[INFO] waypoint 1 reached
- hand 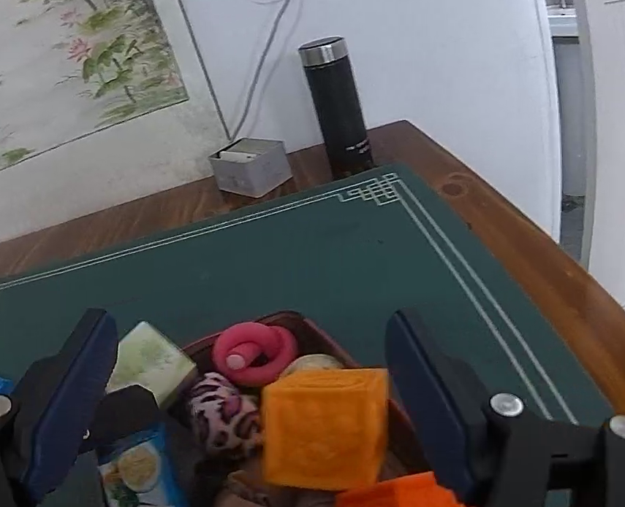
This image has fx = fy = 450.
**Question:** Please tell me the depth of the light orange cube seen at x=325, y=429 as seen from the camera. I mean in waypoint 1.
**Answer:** Seen from the camera, the light orange cube seen at x=325, y=429 lies at a depth of 20.2 centimetres.

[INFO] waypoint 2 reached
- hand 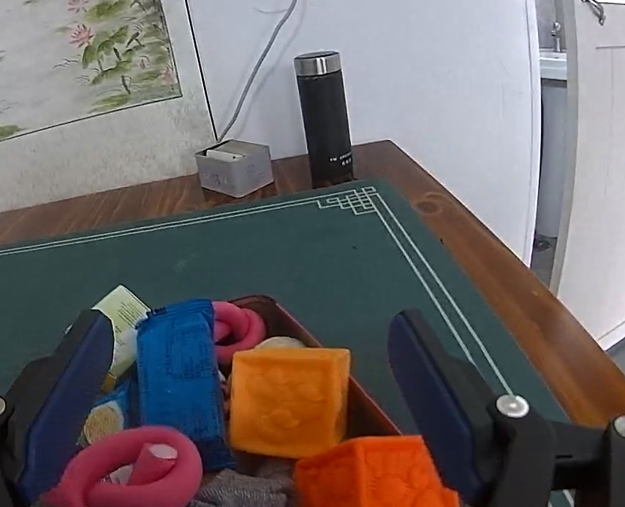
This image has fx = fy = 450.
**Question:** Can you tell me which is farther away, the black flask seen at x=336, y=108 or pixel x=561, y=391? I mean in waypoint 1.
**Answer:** From the camera's viewpoint, the farther of the black flask seen at x=336, y=108 and pixel x=561, y=391 is the black flask seen at x=336, y=108.

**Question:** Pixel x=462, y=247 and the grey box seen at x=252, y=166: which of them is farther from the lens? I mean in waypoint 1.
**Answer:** Of the pair pixel x=462, y=247 and the grey box seen at x=252, y=166, the one farther out is the grey box seen at x=252, y=166.

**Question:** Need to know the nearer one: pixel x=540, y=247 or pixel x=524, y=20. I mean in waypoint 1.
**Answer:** Pixel x=540, y=247 and pixel x=524, y=20 differ in depth, and the closer of them is pixel x=540, y=247.

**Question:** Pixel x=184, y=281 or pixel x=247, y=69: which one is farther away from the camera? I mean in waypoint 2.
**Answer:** For pixel x=184, y=281 versus pixel x=247, y=69, the deeper object is pixel x=247, y=69.

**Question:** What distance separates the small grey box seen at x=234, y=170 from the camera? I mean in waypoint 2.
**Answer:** In camera coordinates, the small grey box seen at x=234, y=170 has a depth of 65.0 centimetres.

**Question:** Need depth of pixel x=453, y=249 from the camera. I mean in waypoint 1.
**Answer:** Measured from the camera, pixel x=453, y=249 is 43.9 centimetres away.

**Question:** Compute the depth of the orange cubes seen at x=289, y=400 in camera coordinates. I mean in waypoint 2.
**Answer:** The camera sees the orange cubes seen at x=289, y=400 at a depth of 21.5 centimetres.

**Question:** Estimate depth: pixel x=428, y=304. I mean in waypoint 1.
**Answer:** Along the camera's viewing axis, pixel x=428, y=304 is 38.4 centimetres out.

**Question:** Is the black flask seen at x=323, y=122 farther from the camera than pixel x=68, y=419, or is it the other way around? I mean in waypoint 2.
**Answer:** Looking at the black flask seen at x=323, y=122 and pixel x=68, y=419, the one further back is the black flask seen at x=323, y=122.

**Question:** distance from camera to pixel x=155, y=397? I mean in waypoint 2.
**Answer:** Pixel x=155, y=397 has a depth from the camera of 21.9 centimetres.

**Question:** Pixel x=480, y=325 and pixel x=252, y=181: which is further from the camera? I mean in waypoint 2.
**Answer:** Depth comparison of pixel x=480, y=325 and pixel x=252, y=181: the farther is pixel x=252, y=181.

